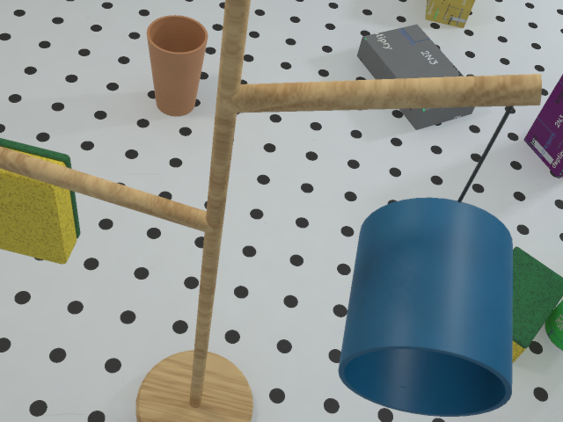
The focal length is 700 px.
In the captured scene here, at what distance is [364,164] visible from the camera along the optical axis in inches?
34.55

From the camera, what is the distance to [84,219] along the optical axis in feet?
2.521

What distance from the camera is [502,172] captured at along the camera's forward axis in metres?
0.903

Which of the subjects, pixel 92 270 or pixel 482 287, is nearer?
pixel 482 287

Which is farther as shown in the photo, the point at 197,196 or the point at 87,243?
the point at 197,196

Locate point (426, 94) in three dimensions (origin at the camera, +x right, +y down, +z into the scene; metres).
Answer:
(0.065, -0.053, 0.315)

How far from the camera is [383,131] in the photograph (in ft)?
3.017

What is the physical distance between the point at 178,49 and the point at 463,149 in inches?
15.36

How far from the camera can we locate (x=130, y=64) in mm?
930

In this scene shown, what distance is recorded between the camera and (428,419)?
2.233ft

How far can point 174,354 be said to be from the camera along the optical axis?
2.205ft

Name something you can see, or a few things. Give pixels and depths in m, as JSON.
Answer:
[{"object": "mug", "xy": [431, 304], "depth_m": 0.339}, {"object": "cup", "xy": [174, 66], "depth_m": 0.808}]

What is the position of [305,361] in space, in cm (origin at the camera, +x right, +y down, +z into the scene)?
(2.4, 15.1, 70.0)

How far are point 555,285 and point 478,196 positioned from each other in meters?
0.163

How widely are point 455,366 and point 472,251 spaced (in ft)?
0.269

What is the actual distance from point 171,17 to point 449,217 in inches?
22.18

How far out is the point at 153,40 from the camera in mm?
831

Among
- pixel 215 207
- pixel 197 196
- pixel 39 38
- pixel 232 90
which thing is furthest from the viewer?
pixel 39 38
